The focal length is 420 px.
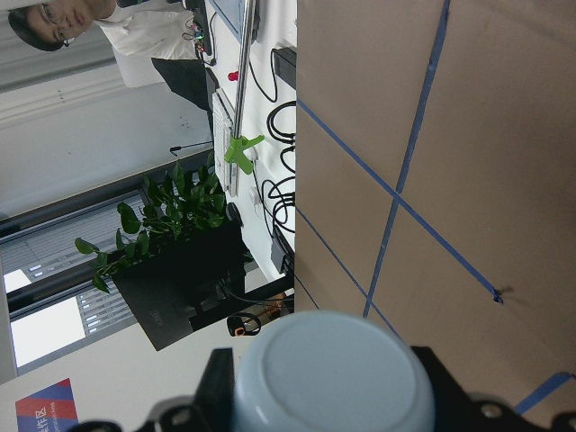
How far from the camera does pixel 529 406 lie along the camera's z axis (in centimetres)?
43.4

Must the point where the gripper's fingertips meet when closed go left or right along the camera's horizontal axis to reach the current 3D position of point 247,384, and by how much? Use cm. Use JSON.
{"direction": "left", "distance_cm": 2.3}

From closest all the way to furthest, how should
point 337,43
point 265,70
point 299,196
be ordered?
point 337,43 < point 299,196 < point 265,70

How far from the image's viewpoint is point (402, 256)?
543 millimetres

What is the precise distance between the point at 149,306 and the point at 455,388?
103.9 centimetres

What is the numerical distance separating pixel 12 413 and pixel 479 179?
2.717m

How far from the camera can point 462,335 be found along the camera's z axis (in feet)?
1.619

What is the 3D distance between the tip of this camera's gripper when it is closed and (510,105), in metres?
0.267

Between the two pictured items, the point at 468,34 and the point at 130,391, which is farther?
the point at 130,391

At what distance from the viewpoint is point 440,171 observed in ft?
1.378

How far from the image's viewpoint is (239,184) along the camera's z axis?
1.430 meters

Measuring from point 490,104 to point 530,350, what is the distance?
9.46 inches

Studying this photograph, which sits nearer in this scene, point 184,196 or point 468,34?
point 468,34

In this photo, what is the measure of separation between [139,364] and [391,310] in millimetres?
2208

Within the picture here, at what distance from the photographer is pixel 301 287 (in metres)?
0.983

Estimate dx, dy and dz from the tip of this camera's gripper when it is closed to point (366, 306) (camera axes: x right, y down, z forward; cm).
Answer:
(11.7, 9.5, 54.4)

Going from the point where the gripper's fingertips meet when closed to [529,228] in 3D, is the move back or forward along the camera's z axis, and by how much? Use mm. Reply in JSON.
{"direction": "forward", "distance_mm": 189}

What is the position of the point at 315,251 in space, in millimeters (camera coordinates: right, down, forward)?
(50, 69, 817)

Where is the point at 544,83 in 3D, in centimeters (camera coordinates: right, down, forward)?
(17.8, -9.3, 29.1)

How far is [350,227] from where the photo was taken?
0.642m

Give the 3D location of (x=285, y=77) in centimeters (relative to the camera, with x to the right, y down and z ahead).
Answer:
(-0.7, -24.6, 74.7)

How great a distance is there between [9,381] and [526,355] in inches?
112.96

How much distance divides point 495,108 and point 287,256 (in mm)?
887

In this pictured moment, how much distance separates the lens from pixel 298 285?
1.003 meters

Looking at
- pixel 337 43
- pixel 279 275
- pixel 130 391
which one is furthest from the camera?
pixel 130 391

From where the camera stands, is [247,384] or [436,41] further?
[436,41]

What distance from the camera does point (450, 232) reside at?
1.449 ft
